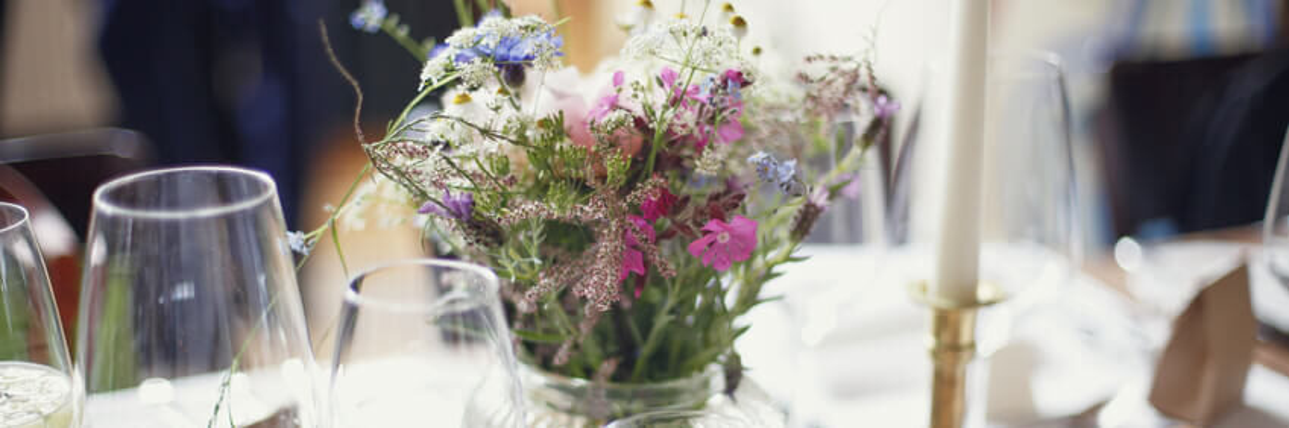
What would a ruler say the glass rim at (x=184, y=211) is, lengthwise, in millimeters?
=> 64
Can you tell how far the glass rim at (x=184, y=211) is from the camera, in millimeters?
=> 494
